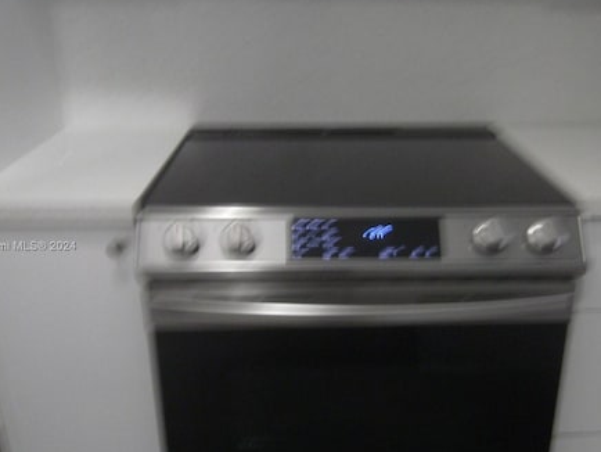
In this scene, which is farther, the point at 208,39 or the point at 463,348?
the point at 208,39

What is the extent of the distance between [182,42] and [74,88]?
0.96 feet

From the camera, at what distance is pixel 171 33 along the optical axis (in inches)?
64.4

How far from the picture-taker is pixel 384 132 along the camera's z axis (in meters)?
1.63

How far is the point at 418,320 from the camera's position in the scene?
3.66 ft

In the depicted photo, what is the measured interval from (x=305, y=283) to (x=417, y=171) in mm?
373

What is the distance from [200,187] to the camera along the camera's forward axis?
1.23m

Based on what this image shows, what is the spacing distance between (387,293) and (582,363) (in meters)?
0.47

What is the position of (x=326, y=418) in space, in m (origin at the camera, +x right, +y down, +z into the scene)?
(0.05, 0.36, 1.21)

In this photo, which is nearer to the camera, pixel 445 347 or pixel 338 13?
pixel 445 347

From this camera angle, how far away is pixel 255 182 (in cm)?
126

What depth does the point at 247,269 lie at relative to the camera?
3.63 feet

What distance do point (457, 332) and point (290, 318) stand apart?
0.30m

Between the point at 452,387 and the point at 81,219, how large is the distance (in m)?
0.73

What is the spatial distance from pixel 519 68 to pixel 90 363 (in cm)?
123

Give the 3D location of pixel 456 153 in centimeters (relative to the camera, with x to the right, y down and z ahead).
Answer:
(35, -16, 145)

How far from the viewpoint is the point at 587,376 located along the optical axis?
1275mm

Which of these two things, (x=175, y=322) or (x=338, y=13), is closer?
(x=175, y=322)

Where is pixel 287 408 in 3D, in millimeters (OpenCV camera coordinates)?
(-24, 336, 1201)

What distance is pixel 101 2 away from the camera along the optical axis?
5.30ft

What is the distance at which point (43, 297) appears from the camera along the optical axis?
1.24 meters
